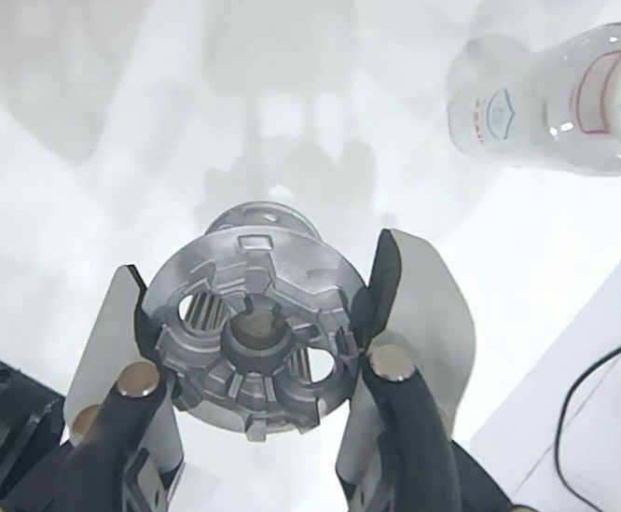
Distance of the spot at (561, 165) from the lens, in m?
0.138 m
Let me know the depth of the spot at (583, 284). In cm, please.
23.6 cm
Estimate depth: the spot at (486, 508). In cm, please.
7.7 cm
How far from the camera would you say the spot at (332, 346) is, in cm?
10.6 cm
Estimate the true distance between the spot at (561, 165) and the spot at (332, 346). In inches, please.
3.6 in
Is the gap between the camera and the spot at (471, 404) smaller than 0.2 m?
Nope
